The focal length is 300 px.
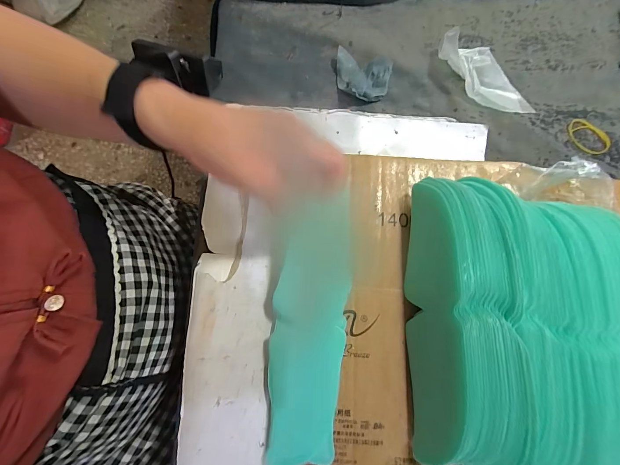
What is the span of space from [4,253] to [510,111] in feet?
1.55

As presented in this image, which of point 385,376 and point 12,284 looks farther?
point 385,376

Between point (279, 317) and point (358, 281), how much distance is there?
8.3cm

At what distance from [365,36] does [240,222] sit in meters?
0.27

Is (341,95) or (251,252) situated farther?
(341,95)

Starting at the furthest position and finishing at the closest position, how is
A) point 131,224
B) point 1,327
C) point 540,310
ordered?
1. point 131,224
2. point 540,310
3. point 1,327

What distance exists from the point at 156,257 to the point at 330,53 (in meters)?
0.31

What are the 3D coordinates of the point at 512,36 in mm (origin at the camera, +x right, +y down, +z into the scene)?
(247, -239, 369)

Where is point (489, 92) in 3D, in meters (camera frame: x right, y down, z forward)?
(0.210, -0.163, 0.353)

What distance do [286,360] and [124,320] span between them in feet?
0.53

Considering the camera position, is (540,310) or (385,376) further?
(385,376)

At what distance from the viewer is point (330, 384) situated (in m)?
0.27

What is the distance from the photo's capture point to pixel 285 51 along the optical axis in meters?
0.36

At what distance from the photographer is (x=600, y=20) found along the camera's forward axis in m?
0.38

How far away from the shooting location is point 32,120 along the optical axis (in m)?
0.25

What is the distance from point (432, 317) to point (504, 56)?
0.33 metres

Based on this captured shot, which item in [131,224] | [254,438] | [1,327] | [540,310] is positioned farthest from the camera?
[131,224]

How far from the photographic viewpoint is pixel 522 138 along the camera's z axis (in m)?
0.34

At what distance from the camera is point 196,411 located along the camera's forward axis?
270mm

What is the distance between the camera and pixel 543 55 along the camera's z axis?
36.6 centimetres

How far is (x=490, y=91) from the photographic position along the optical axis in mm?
353

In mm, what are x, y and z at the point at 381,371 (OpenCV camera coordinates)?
(66, 128, 279)

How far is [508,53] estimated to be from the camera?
0.36 meters
